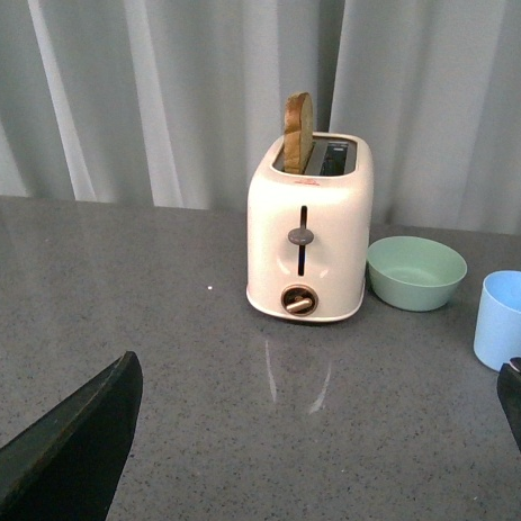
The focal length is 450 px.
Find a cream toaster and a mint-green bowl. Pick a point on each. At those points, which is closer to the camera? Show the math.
Cream toaster: pixel (307, 219), depth ≈ 42.7 cm
Mint-green bowl: pixel (415, 272), depth ≈ 59.7 cm
Depths: 42.7 < 59.7
Closer to the camera: cream toaster
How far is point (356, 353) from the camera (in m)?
0.47
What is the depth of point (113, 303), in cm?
54.2
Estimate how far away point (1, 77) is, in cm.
71.0
